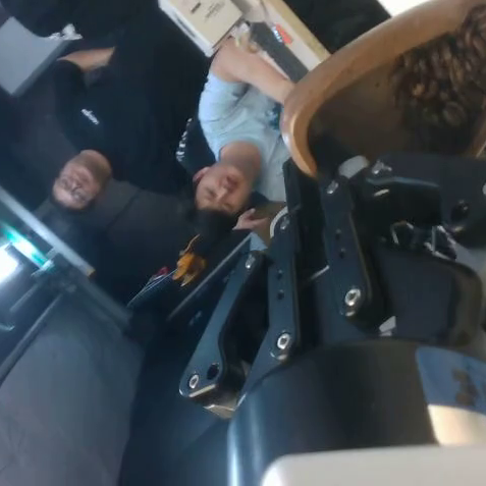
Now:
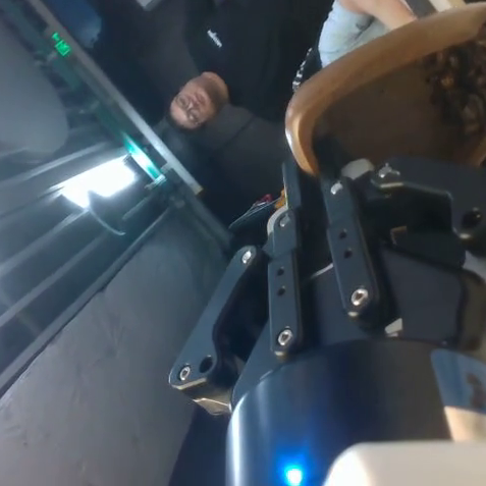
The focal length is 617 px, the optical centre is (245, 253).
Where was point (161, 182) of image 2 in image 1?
[48, 268]
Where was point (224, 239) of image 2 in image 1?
[123, 319]
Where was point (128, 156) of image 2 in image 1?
[10, 245]
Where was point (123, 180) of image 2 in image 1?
[6, 271]
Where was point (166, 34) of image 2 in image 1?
[38, 118]
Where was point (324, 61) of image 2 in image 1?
[206, 130]
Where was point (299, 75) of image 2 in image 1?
[182, 145]
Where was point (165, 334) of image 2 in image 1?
[71, 430]
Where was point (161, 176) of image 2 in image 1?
[48, 262]
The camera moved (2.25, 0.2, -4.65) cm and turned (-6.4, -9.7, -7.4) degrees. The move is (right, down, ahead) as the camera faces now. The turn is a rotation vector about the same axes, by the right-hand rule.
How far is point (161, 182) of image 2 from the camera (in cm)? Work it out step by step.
Match in image 1: (48, 268)
Lens distortion: small
Without the rotation = (48, 268) rotated by (6.4, 9.7, 7.4) degrees = (161, 182)
Parallax in x = 161 - 161 = 0 px, too small to triangulate
Depth ≈ 392.4 cm
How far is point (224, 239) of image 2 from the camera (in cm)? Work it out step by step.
Match in image 1: (123, 319)
Lens distortion: small
Without the rotation = (123, 319) rotated by (6.4, 9.7, 7.4) degrees = (226, 240)
Parallax in x = 226 - 224 = 2 px, too small to triangulate
Depth ≈ 414.8 cm
